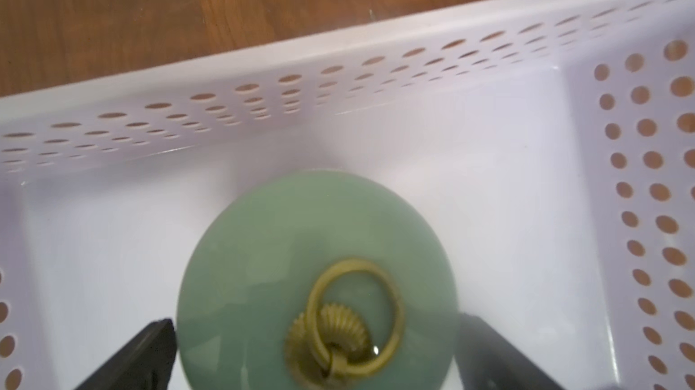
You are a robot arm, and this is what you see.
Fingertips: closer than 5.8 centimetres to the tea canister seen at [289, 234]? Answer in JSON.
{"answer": true}

